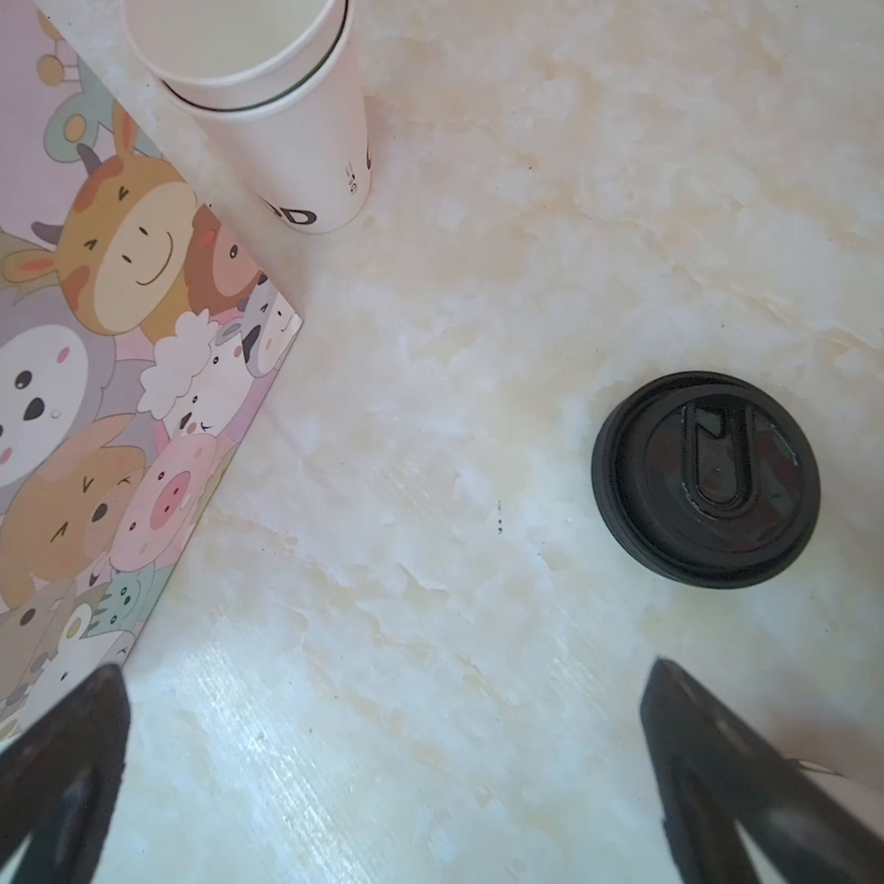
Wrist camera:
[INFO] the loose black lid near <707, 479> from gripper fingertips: 192 mm.
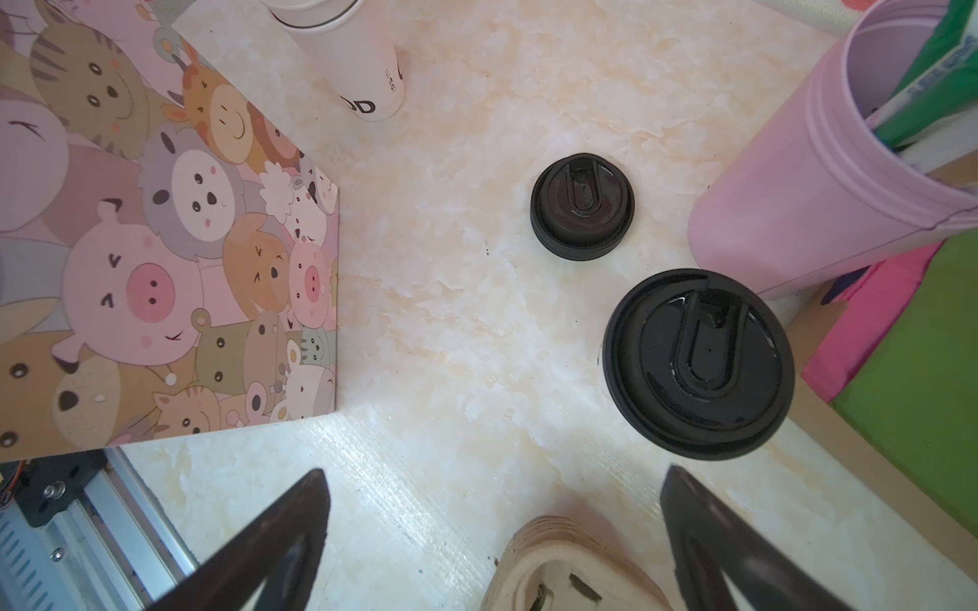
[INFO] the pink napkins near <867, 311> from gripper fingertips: 298 mm.
